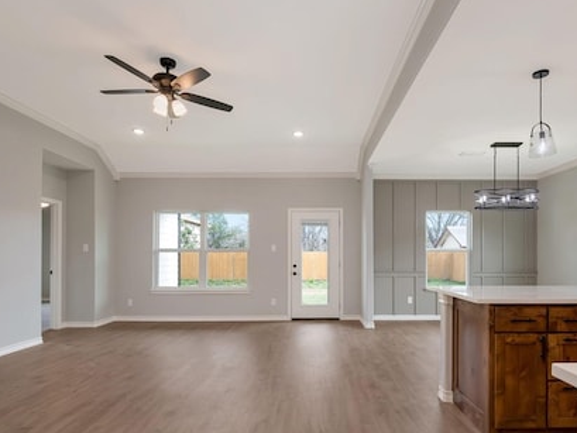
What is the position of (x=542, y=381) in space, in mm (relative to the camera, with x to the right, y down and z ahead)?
(1660, 1079, 2310)

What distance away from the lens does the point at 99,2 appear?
110 inches

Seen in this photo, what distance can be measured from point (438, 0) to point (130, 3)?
209 centimetres

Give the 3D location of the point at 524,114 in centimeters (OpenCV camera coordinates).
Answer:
(249, -106, 393)

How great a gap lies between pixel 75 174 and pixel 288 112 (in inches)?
154

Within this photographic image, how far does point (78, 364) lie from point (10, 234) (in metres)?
1.84

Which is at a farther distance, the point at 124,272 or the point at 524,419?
the point at 124,272

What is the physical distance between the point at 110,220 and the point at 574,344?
6783mm

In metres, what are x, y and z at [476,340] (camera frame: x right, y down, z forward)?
(1.32, 0.88, 2.53)

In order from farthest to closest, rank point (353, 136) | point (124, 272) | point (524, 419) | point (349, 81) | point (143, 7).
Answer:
1. point (124, 272)
2. point (353, 136)
3. point (349, 81)
4. point (143, 7)
5. point (524, 419)

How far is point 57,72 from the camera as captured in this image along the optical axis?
3.93 m

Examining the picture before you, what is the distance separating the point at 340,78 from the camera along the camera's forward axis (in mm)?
3798

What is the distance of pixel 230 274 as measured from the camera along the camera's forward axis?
689 centimetres

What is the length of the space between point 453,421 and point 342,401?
842 mm

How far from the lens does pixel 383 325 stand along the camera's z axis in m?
6.25

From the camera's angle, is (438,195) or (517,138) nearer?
(517,138)

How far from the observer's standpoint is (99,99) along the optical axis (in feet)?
15.0

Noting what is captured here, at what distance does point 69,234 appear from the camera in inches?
247

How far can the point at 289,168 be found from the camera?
22.4ft

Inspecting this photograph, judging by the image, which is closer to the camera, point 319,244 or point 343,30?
point 343,30

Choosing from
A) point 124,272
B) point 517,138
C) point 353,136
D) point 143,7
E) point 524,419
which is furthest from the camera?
point 124,272

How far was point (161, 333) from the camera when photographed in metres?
5.69

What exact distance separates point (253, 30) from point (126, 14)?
36.4 inches
